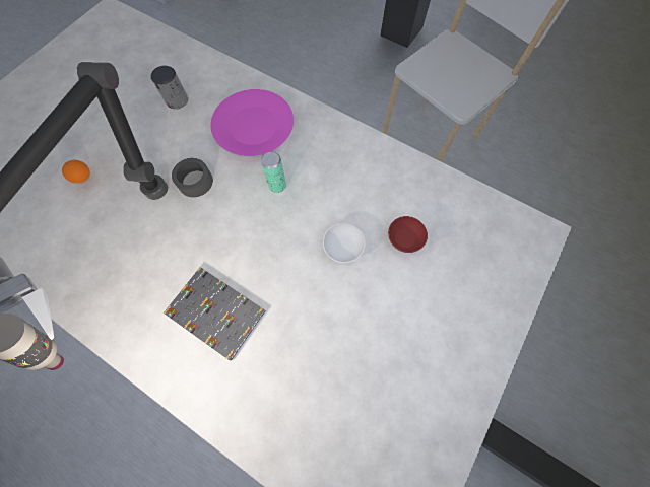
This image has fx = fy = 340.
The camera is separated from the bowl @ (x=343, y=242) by 0.937m.
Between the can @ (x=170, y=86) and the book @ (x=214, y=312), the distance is 0.697m.
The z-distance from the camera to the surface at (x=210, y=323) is 0.847m.
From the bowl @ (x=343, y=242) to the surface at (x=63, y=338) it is 1.538m.
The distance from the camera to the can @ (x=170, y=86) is 1.024m.
